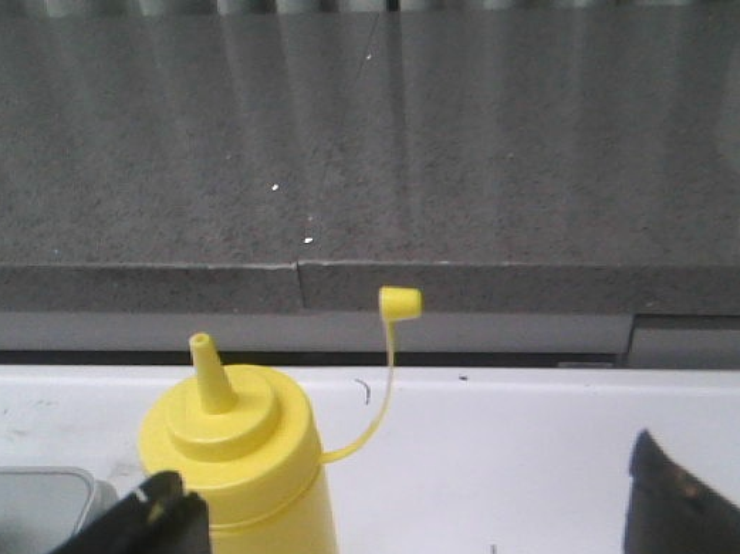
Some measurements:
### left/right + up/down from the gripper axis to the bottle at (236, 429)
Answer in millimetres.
left by 57 and down by 43

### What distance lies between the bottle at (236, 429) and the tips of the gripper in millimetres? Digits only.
127

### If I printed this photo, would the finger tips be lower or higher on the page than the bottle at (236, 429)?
lower

